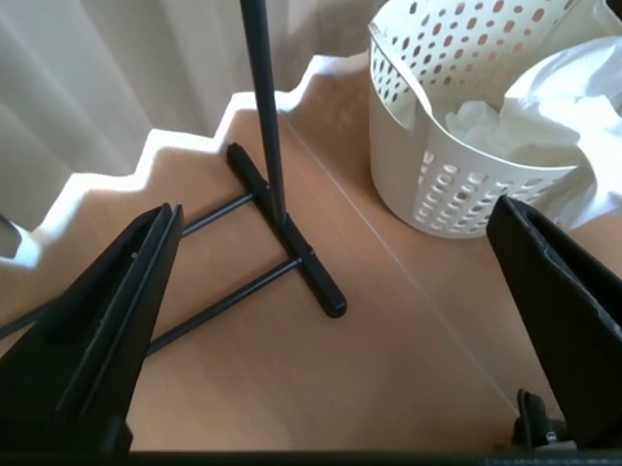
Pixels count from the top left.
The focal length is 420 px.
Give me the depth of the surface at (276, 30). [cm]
approx. 80.9cm
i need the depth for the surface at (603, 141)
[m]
approx. 0.509m
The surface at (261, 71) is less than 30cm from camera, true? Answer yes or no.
no
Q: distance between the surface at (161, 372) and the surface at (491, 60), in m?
approx. 0.837m
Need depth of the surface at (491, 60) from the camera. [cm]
approx. 82.3cm
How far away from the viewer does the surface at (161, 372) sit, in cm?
approx. 72.9cm
